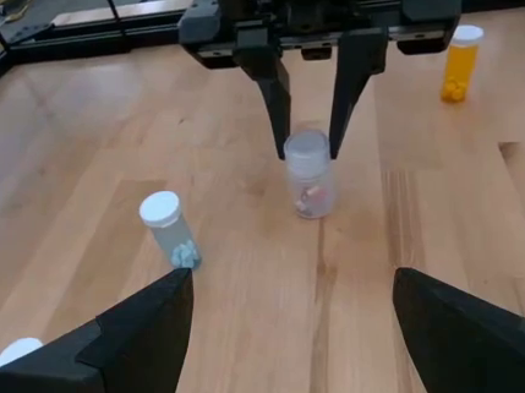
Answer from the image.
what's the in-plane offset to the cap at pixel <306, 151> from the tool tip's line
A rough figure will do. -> To aim the arm at the cap at pixel <306, 151>, jog it 2 cm right and 1 cm up.
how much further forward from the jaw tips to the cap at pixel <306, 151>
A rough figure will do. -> The forward offset of the cap at pixel <306, 151> from the gripper's fingertips along the gripper's axis is 17 cm.
